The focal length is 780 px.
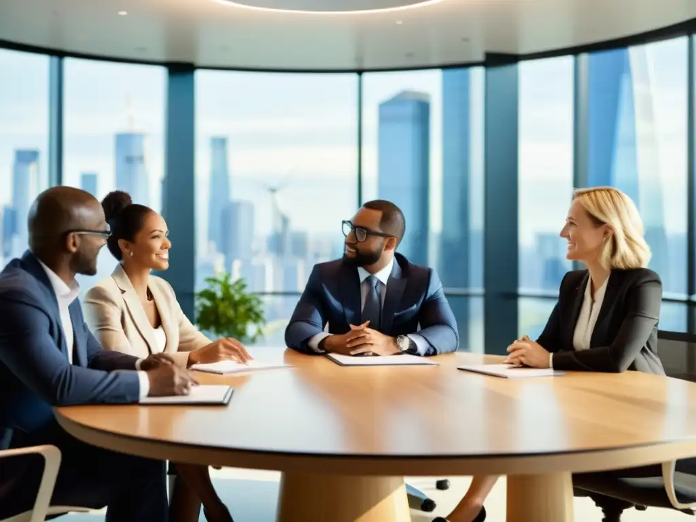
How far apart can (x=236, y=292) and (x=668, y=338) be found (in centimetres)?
415

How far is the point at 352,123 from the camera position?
8453 mm

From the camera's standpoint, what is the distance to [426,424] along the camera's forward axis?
6.29 ft

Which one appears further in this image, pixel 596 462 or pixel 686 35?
pixel 686 35

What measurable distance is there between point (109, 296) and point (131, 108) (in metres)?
5.58

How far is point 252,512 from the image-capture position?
397 cm

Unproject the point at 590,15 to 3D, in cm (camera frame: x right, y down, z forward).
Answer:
(199, -202, 642)

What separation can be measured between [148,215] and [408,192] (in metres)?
5.32

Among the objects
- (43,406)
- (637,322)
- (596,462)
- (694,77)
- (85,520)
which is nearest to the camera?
(596,462)

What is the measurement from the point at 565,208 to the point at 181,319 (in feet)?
16.7

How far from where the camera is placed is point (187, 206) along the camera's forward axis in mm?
8305

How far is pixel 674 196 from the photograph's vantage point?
6.59m

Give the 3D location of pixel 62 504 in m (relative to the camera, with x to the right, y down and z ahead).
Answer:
(-0.80, 0.68, 2.18)

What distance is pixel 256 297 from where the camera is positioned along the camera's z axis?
8266 millimetres

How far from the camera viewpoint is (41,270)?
7.50 feet

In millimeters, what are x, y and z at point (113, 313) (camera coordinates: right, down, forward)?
(-910, 204, 3031)

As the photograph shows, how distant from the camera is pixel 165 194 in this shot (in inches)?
326

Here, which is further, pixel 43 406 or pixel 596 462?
pixel 43 406

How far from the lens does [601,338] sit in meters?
2.98

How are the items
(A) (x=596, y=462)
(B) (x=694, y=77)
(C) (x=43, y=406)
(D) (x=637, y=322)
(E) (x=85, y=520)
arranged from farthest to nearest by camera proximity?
(B) (x=694, y=77), (E) (x=85, y=520), (D) (x=637, y=322), (C) (x=43, y=406), (A) (x=596, y=462)

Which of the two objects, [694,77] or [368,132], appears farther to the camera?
[368,132]

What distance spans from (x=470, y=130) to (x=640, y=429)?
6.59m

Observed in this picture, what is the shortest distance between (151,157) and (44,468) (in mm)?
6563
